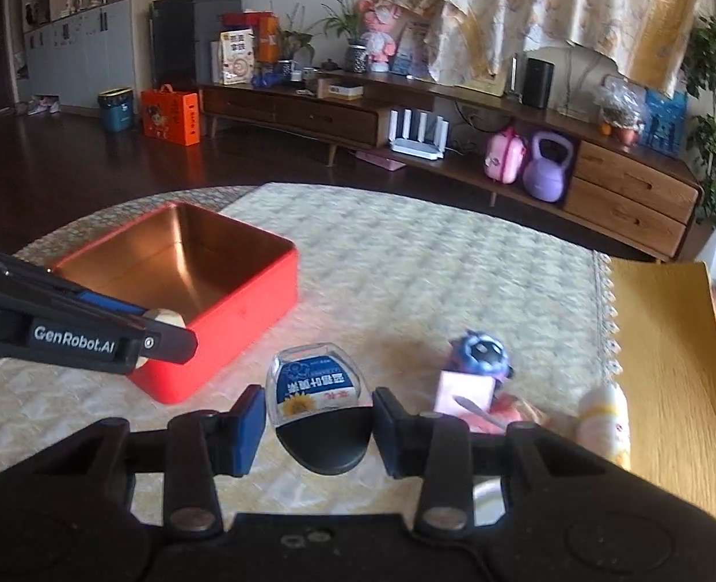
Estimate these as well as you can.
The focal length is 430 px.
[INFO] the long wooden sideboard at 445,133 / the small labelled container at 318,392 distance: 183.0 cm.
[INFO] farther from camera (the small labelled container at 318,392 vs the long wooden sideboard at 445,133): The long wooden sideboard.
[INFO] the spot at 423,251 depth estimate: 53.3 cm.
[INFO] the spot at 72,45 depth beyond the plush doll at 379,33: 85.5 cm.
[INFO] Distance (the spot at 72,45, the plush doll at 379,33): 281.1 cm.
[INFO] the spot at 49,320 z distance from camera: 10.6 cm.
